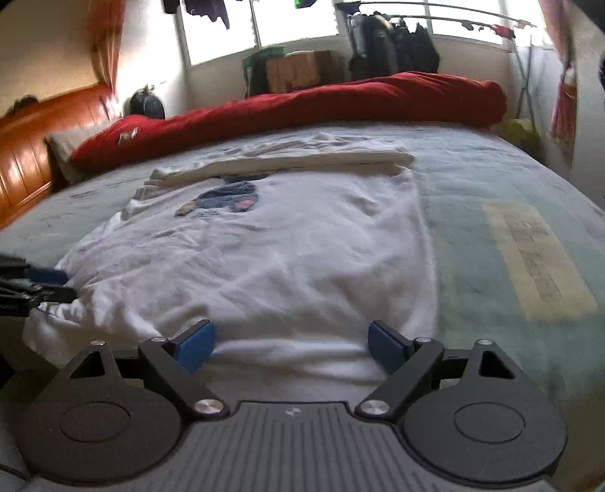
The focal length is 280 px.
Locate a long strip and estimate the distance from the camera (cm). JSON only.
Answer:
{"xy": [309, 161], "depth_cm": 35.8}

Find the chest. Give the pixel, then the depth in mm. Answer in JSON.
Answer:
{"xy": [223, 203], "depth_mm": 300}

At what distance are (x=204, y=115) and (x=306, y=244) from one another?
2.702 ft

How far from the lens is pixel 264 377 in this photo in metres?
0.14

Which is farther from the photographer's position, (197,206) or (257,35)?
(257,35)

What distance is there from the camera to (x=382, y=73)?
1.21 m

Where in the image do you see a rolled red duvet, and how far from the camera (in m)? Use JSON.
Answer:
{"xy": [321, 102], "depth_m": 0.710}

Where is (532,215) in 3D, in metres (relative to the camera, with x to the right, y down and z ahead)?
(0.246, -0.045, 0.207)

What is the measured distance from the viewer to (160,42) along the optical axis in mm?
1793

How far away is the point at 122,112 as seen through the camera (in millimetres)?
1574

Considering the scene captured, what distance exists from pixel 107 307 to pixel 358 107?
76.4 cm

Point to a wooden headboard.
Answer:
[41,144]

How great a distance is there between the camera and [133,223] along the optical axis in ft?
1.07

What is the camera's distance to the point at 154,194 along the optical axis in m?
0.40

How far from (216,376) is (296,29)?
270.0cm

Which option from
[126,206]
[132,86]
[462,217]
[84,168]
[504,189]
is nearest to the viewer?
[462,217]

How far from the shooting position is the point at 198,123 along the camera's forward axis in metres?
0.81

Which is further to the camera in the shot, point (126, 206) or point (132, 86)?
point (132, 86)

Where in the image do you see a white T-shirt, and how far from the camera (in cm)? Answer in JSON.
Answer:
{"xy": [283, 258], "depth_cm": 20.2}

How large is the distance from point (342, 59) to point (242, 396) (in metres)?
2.18

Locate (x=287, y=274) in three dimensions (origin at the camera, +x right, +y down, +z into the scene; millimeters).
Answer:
(-3, 10, 184)

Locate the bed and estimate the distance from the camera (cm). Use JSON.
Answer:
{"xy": [492, 181], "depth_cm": 28.1}

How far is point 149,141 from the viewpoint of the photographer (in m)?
0.87
